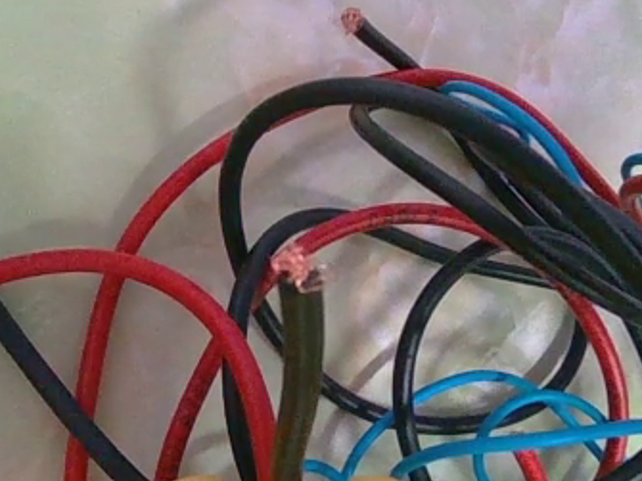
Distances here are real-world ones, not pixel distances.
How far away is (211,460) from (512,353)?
0.065m

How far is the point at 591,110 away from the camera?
175mm

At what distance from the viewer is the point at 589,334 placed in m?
0.152

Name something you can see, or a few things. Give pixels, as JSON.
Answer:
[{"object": "blue cable", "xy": [508, 443]}]

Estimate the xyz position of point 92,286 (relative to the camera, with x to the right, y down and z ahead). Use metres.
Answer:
(-0.035, 0.007, 0.112)

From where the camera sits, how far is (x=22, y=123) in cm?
11.1

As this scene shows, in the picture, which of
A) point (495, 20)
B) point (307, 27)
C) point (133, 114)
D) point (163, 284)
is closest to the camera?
point (163, 284)

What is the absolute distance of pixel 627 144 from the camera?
178 mm

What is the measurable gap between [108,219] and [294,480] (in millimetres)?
56

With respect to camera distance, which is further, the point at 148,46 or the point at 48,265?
the point at 148,46

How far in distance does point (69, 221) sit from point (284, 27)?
2.14 inches

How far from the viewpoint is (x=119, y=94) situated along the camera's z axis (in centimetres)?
12.0

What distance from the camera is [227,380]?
4.30 inches

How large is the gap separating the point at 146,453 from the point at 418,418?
0.049 m

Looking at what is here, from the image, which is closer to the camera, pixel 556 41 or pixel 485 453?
pixel 485 453

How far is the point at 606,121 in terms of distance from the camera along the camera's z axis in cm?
17.7

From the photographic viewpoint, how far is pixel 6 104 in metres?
0.111

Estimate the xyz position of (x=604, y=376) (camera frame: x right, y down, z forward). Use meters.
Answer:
(0.057, 0.027, 0.154)
